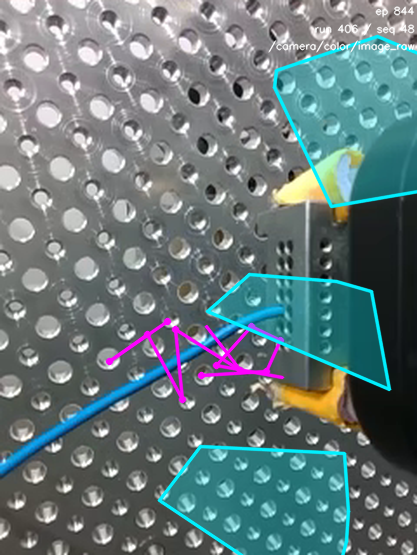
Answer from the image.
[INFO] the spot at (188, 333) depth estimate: 235 mm.
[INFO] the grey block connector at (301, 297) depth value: 114 mm.
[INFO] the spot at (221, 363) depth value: 241 mm.
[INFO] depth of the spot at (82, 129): 209 mm.
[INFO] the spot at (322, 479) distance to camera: 269 mm.
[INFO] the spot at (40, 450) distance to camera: 220 mm.
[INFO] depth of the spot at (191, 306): 233 mm.
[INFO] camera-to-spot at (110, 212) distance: 217 mm.
